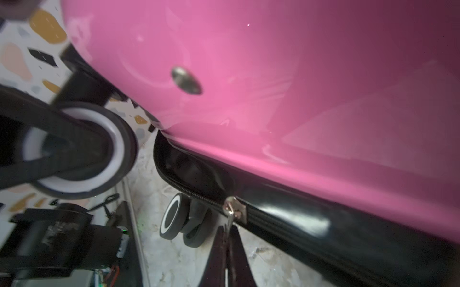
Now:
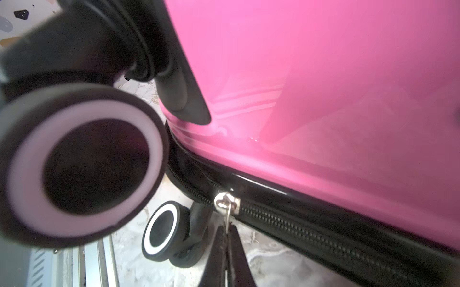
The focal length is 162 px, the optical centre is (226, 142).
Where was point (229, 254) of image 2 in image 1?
on the gripper
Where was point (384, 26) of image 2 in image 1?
out of view
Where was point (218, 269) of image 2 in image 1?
on the gripper
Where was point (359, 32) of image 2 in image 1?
out of view
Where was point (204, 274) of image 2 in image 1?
on the gripper
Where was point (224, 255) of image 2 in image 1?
on the gripper
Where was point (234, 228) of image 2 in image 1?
on the gripper
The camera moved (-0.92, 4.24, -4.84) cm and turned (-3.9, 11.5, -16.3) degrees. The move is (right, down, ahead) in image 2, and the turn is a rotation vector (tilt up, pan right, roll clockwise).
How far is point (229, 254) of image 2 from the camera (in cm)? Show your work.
In image 1: it moves with the camera, so can't triangulate
Depth by eye ≈ 7.2 cm
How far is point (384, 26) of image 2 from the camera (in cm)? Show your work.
In image 1: out of view, so can't triangulate
Depth by eye ≈ 4.5 cm
